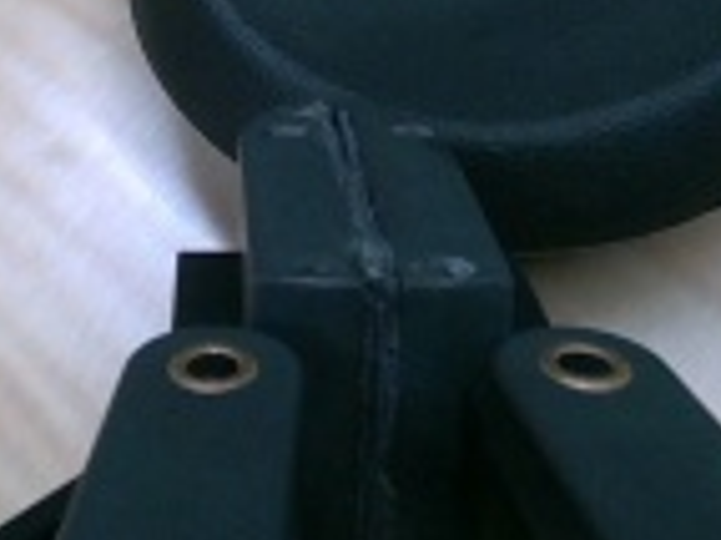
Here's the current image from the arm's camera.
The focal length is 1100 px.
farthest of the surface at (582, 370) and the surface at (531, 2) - the surface at (531, 2)
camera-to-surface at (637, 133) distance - 9.3 centimetres
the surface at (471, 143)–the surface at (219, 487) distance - 4.4 centimetres
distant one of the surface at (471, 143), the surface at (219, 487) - the surface at (471, 143)
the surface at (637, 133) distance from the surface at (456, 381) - 2.8 centimetres
